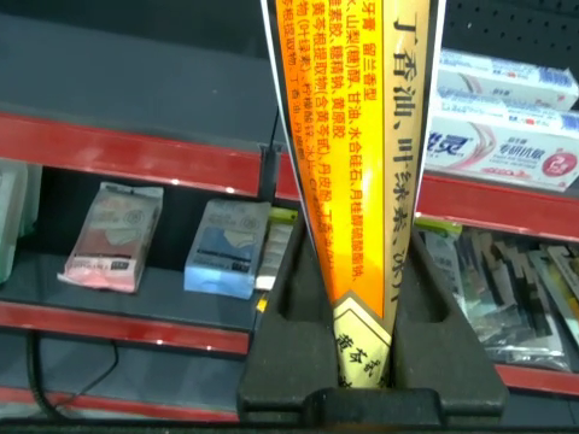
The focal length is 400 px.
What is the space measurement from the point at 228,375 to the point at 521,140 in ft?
2.999

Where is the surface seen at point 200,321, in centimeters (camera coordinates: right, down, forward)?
(-15.2, 17.9, 69.1)

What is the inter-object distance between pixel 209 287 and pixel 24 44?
1.429 feet

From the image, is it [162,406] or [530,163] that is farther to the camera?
[162,406]

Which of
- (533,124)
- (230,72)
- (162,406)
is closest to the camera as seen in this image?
(533,124)

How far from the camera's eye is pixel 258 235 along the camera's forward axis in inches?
29.77

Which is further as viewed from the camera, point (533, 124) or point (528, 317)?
point (528, 317)

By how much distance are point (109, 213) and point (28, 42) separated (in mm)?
380

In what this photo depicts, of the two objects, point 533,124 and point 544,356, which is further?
point 544,356

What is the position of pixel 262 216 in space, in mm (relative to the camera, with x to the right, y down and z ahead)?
(-55, 0, 789)

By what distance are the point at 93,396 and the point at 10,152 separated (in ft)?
2.684

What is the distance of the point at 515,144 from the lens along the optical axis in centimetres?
32.1

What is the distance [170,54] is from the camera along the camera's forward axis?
42.9 cm

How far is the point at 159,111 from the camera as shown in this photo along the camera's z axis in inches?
14.31

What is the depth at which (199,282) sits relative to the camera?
705 mm

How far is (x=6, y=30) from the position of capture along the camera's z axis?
42.6 centimetres

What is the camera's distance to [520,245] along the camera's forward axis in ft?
2.636

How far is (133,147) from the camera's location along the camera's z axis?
350 mm

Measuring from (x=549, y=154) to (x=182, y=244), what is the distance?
63.0 cm

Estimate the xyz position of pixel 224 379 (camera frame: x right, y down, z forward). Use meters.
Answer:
(-0.164, 0.412, 1.017)

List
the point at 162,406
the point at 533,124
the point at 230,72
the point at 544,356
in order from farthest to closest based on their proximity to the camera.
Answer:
the point at 162,406 > the point at 544,356 > the point at 230,72 > the point at 533,124

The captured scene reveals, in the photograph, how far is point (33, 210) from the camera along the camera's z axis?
74.1cm
